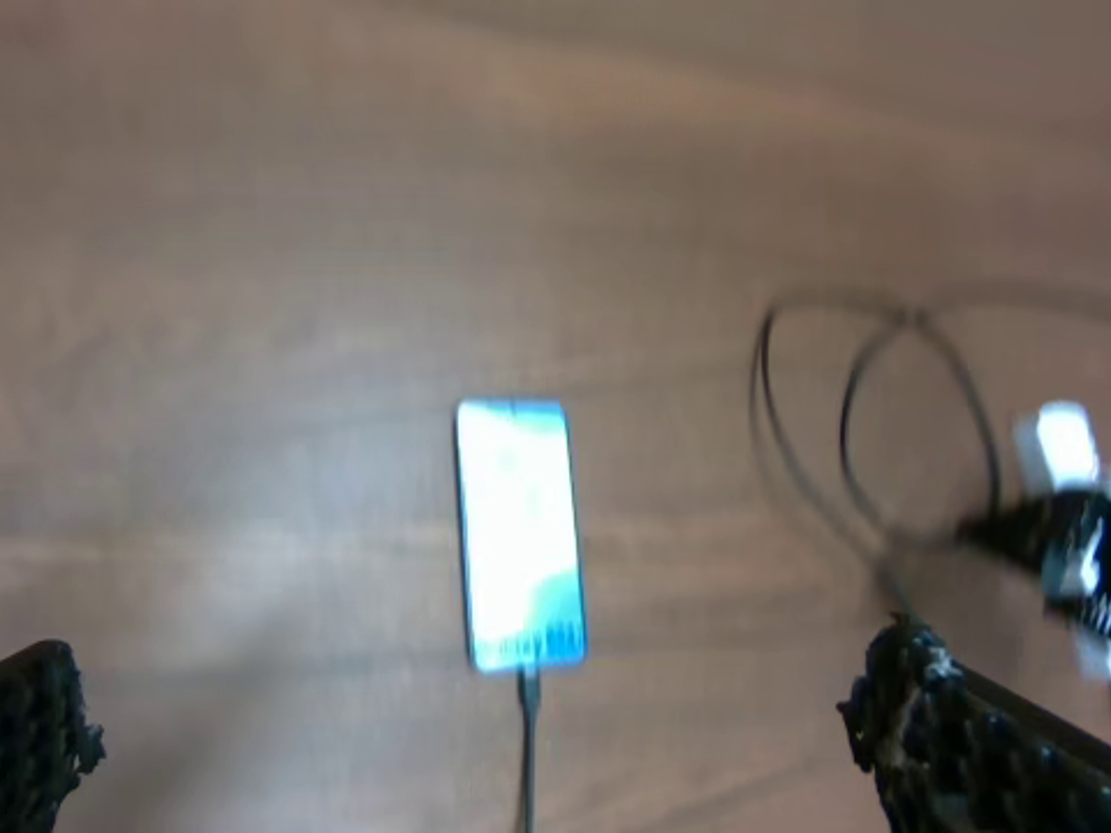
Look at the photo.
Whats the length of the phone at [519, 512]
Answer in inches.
My estimate is 6.4 in.
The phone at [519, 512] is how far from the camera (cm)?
Its depth is about 46.7 cm.
